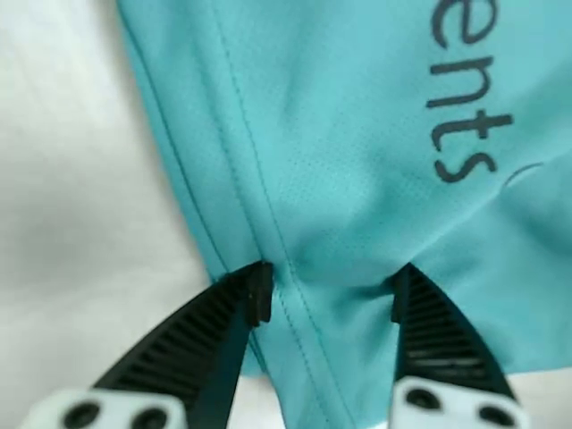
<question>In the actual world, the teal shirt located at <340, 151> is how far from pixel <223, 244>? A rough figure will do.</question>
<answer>The teal shirt located at <340, 151> and pixel <223, 244> are 5 centimetres apart.</answer>
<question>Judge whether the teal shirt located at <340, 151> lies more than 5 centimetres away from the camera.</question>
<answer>yes</answer>
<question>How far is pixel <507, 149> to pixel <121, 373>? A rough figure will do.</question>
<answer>The segment joining pixel <507, 149> and pixel <121, 373> has a length of 11 centimetres.</answer>
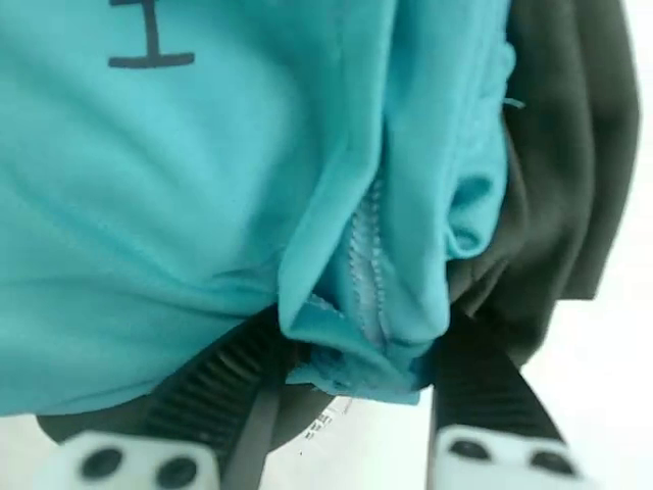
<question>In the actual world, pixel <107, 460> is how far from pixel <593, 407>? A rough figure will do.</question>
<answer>Pixel <107, 460> and pixel <593, 407> are 18 centimetres apart.</answer>
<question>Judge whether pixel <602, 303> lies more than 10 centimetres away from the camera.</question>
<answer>yes</answer>
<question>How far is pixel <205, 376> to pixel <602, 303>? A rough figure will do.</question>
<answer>The segment joining pixel <205, 376> and pixel <602, 303> has a length of 15 centimetres.</answer>
